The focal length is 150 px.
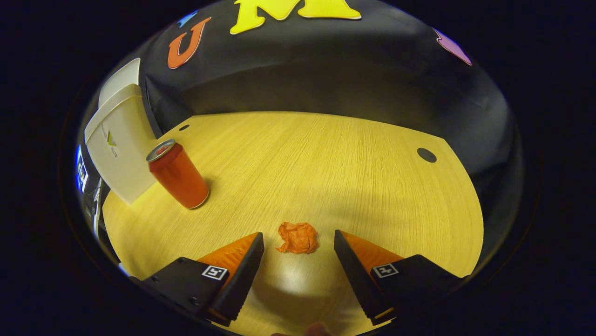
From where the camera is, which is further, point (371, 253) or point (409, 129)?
point (409, 129)

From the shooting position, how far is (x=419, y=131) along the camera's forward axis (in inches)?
12.53

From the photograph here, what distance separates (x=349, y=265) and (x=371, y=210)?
0.322 feet

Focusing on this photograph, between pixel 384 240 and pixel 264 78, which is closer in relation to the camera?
pixel 384 240

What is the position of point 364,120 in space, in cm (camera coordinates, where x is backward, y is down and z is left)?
(-36.3, -16.5, -18.1)

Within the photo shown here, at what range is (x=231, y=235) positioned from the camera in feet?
0.513

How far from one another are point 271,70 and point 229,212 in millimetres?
391

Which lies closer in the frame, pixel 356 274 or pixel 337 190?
pixel 356 274

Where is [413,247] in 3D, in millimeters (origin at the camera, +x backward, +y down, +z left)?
(-119, 103, -139)

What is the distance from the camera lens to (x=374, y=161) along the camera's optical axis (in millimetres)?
239

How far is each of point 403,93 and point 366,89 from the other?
0.101 meters

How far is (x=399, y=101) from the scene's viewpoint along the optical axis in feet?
0.904

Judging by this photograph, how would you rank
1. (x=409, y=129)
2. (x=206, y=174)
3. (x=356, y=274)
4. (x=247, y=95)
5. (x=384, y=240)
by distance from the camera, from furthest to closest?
(x=247, y=95)
(x=409, y=129)
(x=206, y=174)
(x=384, y=240)
(x=356, y=274)

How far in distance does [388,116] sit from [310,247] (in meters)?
0.400

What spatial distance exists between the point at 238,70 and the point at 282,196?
1.397 ft

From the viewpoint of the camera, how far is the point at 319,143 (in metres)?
0.289

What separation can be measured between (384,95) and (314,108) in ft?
0.667

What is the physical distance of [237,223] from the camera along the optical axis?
0.170 meters

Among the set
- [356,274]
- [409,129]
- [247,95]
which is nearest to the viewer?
[356,274]

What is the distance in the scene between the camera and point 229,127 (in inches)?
15.39

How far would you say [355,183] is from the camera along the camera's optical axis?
0.678 feet

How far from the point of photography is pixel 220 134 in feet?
1.187

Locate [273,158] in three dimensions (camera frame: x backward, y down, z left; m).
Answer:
(-0.262, -0.029, 0.045)
